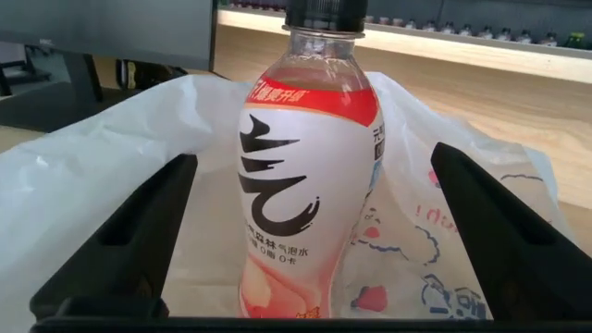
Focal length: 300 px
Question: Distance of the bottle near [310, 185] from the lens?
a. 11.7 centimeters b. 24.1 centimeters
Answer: a. 11.7 centimeters

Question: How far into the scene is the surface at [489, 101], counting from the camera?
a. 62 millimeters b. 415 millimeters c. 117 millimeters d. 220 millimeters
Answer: b. 415 millimeters

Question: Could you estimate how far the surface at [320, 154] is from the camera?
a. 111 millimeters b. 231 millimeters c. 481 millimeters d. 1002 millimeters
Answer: a. 111 millimeters

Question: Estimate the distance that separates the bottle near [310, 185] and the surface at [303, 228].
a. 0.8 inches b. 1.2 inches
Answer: a. 0.8 inches

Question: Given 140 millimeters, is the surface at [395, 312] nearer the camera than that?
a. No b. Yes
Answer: a. No

